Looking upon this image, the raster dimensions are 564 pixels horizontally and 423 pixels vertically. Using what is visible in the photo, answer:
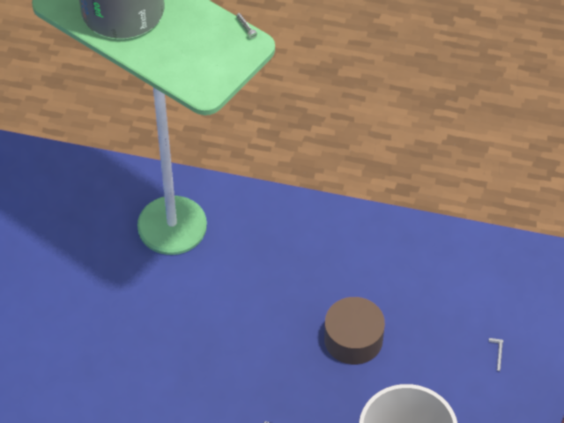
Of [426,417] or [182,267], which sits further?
[182,267]

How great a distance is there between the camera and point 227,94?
1187mm

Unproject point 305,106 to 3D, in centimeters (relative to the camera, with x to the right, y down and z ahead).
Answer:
(3.6, -16.2, 240.9)

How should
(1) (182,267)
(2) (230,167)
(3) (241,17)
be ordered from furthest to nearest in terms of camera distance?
(2) (230,167), (1) (182,267), (3) (241,17)

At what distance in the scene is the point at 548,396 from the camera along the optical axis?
1361 mm

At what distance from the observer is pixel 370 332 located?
4.474 feet

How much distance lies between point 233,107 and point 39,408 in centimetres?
111.3

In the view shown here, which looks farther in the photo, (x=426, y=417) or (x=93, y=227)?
(x=93, y=227)

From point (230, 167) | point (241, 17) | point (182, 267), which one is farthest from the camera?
point (230, 167)

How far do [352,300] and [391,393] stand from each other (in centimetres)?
13.4

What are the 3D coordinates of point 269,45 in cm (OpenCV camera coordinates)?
(-1.0, -12.9, 121.5)

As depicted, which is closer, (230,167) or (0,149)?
(0,149)

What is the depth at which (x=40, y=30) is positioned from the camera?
2.50 meters

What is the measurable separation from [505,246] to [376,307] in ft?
0.50

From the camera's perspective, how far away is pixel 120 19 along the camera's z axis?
3.921 feet

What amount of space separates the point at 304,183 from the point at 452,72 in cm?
31.7

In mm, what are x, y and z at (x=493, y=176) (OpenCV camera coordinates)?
(315, -52, 2333)

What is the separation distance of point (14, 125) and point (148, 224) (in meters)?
0.98

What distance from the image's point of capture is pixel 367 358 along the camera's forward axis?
137.4cm

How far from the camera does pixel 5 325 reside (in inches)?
55.18

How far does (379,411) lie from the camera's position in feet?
4.20

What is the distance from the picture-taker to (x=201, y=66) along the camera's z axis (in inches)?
47.36

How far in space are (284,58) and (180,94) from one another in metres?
1.29
